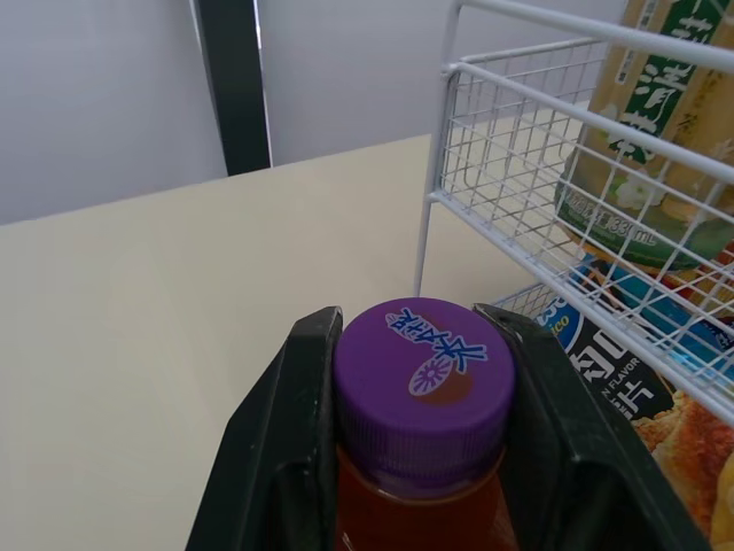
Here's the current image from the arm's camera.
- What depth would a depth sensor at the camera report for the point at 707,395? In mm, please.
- About 123mm
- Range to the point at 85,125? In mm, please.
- About 538mm
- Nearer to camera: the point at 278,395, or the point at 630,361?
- The point at 278,395
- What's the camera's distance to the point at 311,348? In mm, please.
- About 73mm
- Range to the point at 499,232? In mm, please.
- About 183mm
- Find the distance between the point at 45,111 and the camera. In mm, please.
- About 509mm
